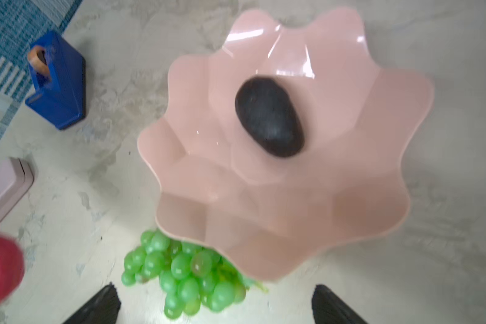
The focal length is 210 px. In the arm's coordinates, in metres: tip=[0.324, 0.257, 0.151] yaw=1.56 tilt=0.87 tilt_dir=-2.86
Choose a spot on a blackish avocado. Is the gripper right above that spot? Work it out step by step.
Blackish avocado: at (266, 113)
Going straight down, the gripper lands at: (249, 282)
Error right in the picture: about 0.028 m
Error up in the picture: about 0.144 m
Picture right, in the arm's axes = (cos(yaw), sin(yaw)) = (cos(1.56), sin(1.56)) = (0.011, 1.000)
Picture up, in the arm's axes = (-sin(yaw), cos(yaw)) = (-1.000, 0.011)
Move = error right * picture right + error up * picture up = 0.028 * (0.011, 1.000) + 0.144 * (-1.000, 0.011) = (-0.144, 0.030) m
New position = tip + move = (0.324, 0.257) + (-0.144, 0.030) = (0.180, 0.287) m
Length of the move = sqrt((-0.144)^2 + 0.030^2) = 0.147 m
Lined up (within 0.02 m)? 0.147 >= 0.02, so no
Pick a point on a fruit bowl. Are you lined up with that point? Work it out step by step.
Fruit bowl: at (264, 208)
Going straight down, the gripper lands at: (249, 282)
Error right in the picture: about 0.016 m
Error up in the picture: about 0.065 m
Picture right, in the arm's axes = (cos(yaw), sin(yaw)) = (cos(1.56), sin(1.56)) = (0.011, 1.000)
Picture up, in the arm's axes = (-sin(yaw), cos(yaw)) = (-1.000, 0.011)
Move = error right * picture right + error up * picture up = 0.016 * (0.011, 1.000) + 0.065 * (-1.000, 0.011) = (-0.065, 0.017) m
New position = tip + move = (0.324, 0.257) + (-0.065, 0.017) = (0.259, 0.274) m
Length of the move = sqrt((-0.065)^2 + 0.017^2) = 0.067 m
Lined up (within 0.02 m)? 0.067 >= 0.02, so no
